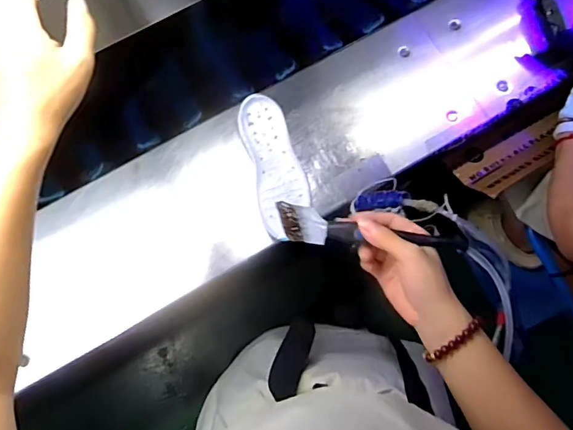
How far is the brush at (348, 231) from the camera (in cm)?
44.4
